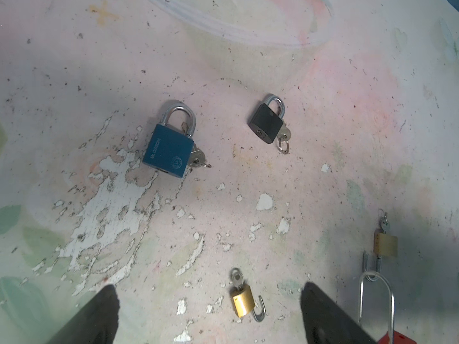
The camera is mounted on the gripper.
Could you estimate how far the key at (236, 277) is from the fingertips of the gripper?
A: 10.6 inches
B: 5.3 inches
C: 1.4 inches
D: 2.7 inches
B
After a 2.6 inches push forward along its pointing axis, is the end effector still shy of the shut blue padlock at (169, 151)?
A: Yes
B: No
A
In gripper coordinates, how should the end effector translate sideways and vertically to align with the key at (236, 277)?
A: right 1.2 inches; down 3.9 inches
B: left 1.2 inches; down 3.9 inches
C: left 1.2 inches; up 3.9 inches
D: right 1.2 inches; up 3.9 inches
A
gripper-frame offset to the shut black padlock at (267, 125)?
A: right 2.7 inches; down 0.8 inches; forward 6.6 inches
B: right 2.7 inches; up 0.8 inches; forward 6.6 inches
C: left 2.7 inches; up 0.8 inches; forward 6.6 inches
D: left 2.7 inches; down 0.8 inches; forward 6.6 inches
B
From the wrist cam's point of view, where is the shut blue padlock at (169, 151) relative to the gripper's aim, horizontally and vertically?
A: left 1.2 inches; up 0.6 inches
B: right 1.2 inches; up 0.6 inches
A
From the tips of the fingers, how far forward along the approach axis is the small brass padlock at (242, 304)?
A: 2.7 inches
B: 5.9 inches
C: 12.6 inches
A
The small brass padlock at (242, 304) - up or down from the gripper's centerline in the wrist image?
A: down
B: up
A
